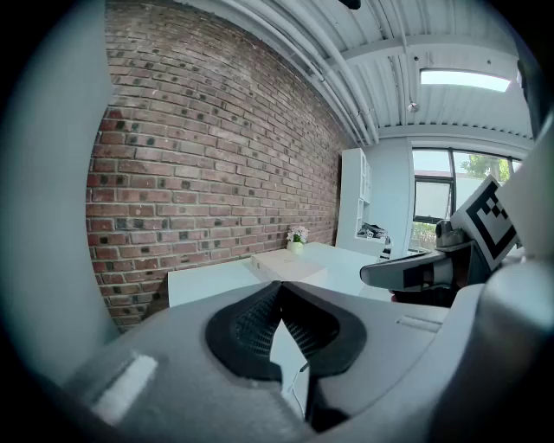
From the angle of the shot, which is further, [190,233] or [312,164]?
[312,164]

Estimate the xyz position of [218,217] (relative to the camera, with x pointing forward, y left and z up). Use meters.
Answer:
(0.637, 0.307, 0.010)

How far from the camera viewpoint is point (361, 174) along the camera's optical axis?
1414 mm

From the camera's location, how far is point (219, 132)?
0.57 metres

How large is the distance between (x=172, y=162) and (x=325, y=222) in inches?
58.92

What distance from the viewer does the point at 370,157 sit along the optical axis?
2.18 meters

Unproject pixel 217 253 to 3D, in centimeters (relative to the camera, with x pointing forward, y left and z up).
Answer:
(65.1, 32.4, -18.0)

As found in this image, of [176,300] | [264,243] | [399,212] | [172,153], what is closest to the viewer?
[176,300]

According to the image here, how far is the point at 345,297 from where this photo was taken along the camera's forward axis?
0.240ft

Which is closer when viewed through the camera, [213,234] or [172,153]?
[172,153]

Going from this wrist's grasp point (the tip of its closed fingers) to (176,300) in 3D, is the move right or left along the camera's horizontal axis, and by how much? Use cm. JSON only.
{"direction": "left", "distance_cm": 35.0}

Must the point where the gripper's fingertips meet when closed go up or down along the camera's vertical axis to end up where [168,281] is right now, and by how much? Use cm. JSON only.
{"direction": "down", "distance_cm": 20.2}

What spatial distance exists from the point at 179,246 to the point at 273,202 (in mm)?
619

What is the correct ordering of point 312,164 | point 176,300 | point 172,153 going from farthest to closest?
point 312,164, point 172,153, point 176,300

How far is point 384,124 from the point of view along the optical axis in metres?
1.79

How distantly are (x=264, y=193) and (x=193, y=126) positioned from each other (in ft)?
1.77

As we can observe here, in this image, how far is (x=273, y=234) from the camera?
930mm

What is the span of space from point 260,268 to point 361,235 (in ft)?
4.83

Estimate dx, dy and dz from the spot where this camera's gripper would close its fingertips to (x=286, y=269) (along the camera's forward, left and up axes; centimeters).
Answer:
(43.0, -2.9, -16.2)

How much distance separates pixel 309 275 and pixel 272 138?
0.85 metres

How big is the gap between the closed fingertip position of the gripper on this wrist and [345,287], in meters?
0.56

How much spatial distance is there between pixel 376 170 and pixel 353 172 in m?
1.24

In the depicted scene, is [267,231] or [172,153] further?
[267,231]

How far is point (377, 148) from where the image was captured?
6.745 feet

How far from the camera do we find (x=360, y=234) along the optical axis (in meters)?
1.55

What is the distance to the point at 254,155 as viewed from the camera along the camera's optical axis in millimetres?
733

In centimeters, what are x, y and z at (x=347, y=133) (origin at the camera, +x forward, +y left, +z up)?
(187.5, -120.2, 149.8)
